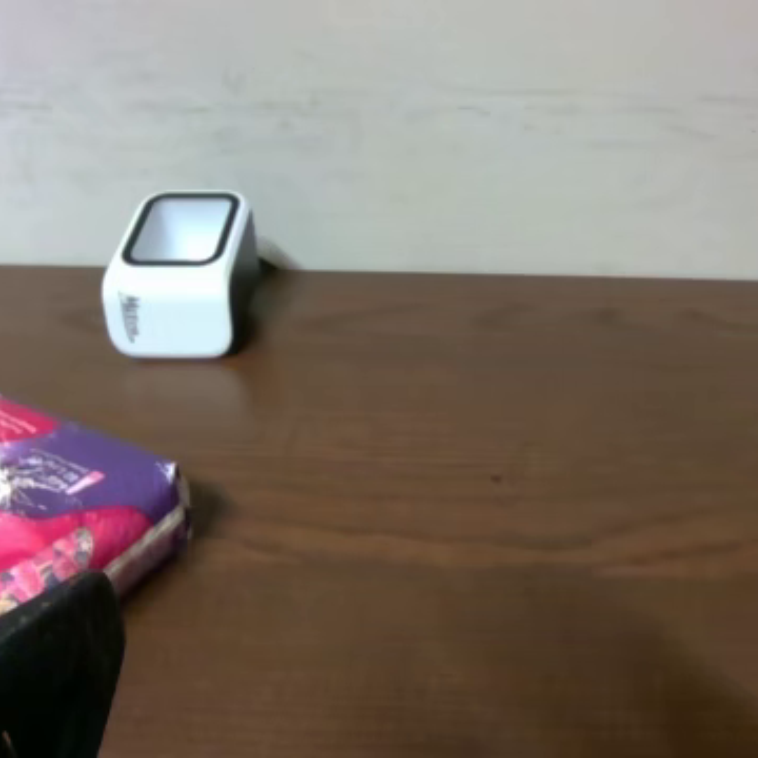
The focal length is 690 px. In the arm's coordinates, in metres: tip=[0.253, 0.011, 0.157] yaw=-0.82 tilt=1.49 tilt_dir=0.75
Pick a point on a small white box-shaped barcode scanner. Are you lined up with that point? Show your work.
Small white box-shaped barcode scanner: at (184, 272)
Going straight down, the gripper lands: below the picture
Gap right in the picture ≈ -0.182 m
Gap up in the picture ≈ 0.371 m
Picture right, in the arm's axes = (cos(yaw), sin(yaw)) = (cos(-0.82), sin(-0.82)) = (0.682, -0.731)
Picture up, in the arm's axes = (-sin(yaw), cos(yaw)) = (0.731, 0.682)
Move = gap right × picture right + gap up × picture up = -0.182 × (0.682, -0.731) + 0.371 × (0.731, 0.682) = (0.147, 0.386) m
Target = tip + move = (0.253, 0.011) + (0.147, 0.386) = (0.400, 0.397) m
Distance to move = √(0.147² + 0.386²) = 0.413 m
Lined up (within 0.02 m)? 0.413 ≥ 0.02, so no
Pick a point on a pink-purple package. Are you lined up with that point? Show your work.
Pink-purple package: at (15, 502)
Going straight down, the gripper lands: below the picture
Gap right in the picture ≈ -0.173 m
Gap up in the picture ≈ 0.142 m
Picture right, in the arm's axes = (cos(yaw), sin(yaw)) = (cos(-0.82), sin(-0.82)) = (0.682, -0.731)
Picture up, in the arm's axes = (-sin(yaw), cos(yaw)) = (0.731, 0.682)
Move = gap right × picture right + gap up × picture up = -0.173 × (0.682, -0.731) + 0.142 × (0.731, 0.682) = (-0.014, 0.223) m
Target = tip + move = (0.253, 0.011) + (-0.014, 0.223) = (0.239, 0.234) m
Distance to move = √((-0.014)² + 0.223²) = 0.223 m
Lined up (within 0.02 m)? 0.223 ≥ 0.02, so no
